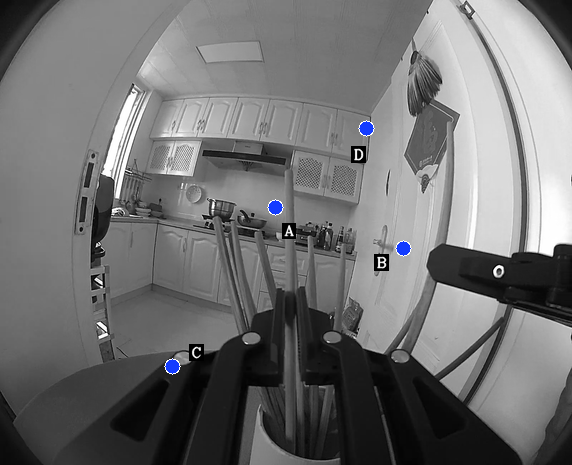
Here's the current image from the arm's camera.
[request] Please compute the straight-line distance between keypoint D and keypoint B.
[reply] 179 centimetres.
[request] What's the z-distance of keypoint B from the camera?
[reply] 79 centimetres.
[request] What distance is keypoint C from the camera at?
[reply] 6 centimetres.
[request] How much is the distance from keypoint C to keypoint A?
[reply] 242 centimetres.
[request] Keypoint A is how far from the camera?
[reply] 245 centimetres.
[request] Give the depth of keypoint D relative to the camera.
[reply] 203 centimetres.
